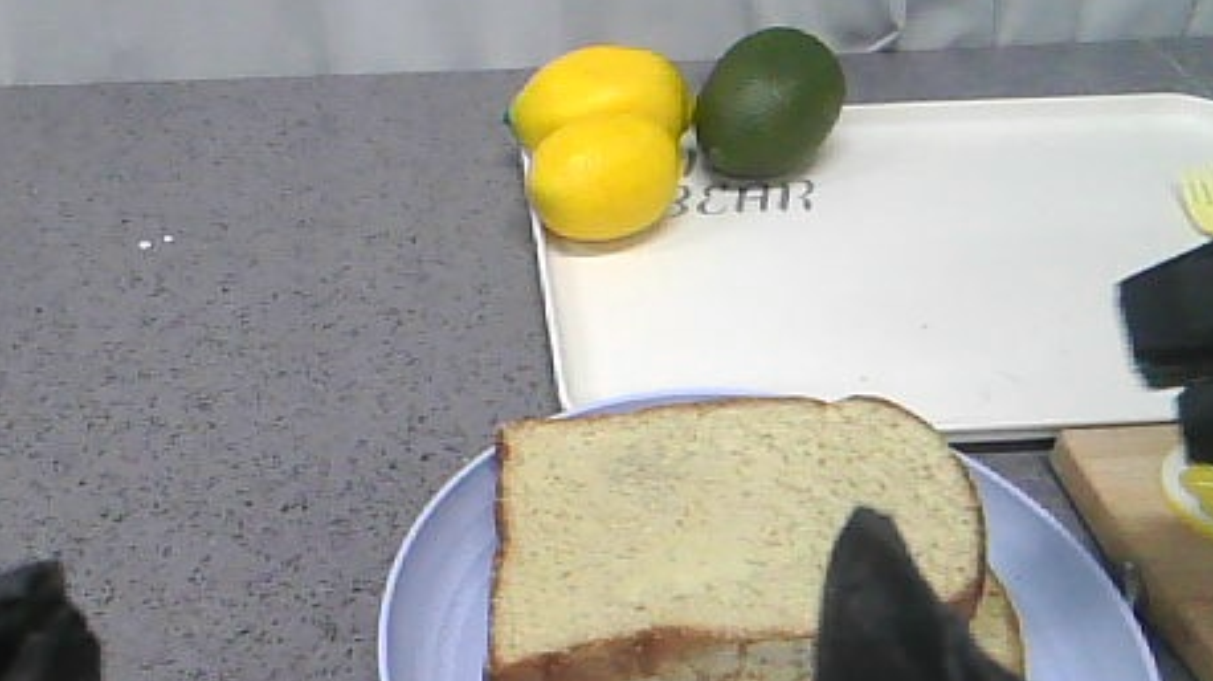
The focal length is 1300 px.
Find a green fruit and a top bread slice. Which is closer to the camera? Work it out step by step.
Green fruit: at (774, 96), depth ≈ 61.6 cm
Top bread slice: at (668, 533), depth ≈ 37.8 cm
Compare the depths: 37.8 < 61.6
Closer: top bread slice
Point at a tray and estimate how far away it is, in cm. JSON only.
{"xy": [938, 268], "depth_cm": 58.6}
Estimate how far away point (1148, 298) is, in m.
0.32
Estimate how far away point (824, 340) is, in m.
0.54
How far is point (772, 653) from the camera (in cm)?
35.2
